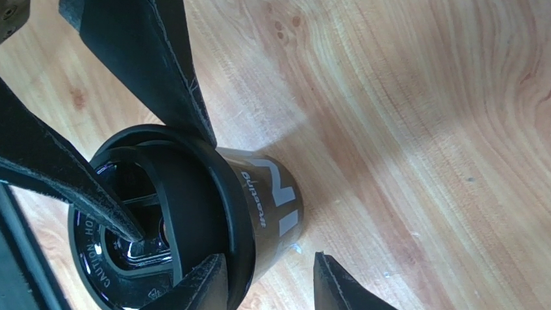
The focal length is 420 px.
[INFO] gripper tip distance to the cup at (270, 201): 4.9 centimeters
